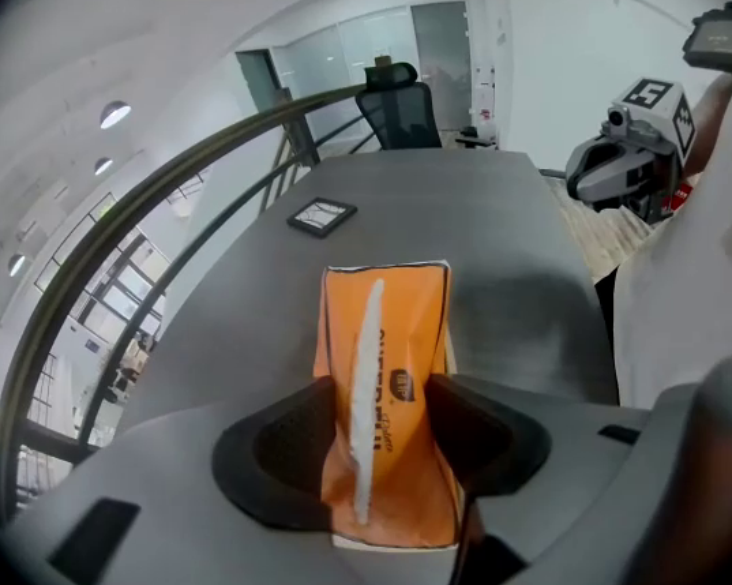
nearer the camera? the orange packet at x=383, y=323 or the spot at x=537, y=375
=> the orange packet at x=383, y=323
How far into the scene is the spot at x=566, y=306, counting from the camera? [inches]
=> approximately 8.1 in
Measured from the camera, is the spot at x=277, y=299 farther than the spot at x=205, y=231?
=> no
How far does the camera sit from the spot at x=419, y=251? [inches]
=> approximately 12.9 in
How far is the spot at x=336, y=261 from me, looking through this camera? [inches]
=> approximately 14.2 in
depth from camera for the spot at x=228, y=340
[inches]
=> approximately 12.2 in
